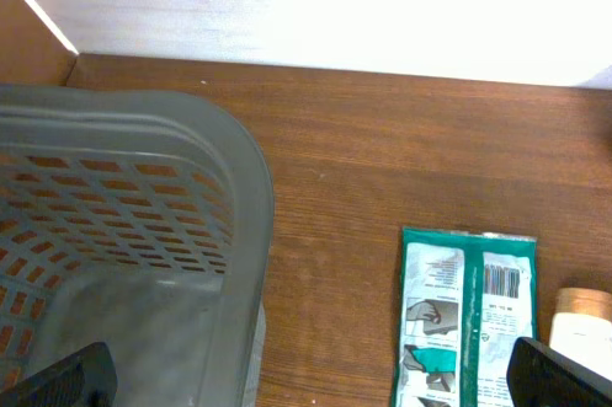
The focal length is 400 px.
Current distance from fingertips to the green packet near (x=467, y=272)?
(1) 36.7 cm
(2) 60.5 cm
1
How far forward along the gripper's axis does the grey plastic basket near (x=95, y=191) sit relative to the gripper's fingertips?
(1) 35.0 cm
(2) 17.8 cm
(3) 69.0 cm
2
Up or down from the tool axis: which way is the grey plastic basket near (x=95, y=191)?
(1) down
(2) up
1
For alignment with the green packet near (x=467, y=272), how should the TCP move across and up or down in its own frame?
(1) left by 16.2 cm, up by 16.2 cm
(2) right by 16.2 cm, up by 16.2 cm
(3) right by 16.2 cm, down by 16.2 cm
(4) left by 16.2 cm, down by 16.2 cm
3
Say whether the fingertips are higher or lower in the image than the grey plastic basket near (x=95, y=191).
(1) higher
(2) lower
2
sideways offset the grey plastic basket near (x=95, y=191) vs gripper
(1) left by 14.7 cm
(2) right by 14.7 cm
1
